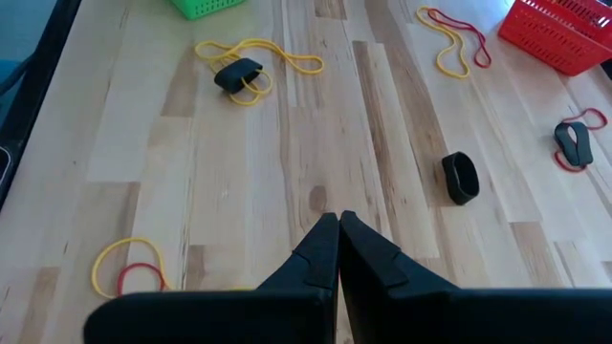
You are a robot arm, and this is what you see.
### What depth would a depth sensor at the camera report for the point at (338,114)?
Its depth is about 33.8 cm.

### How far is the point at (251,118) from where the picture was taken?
The point at (251,118) sits about 31.5 cm away.

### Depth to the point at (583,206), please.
About 34.2 cm.

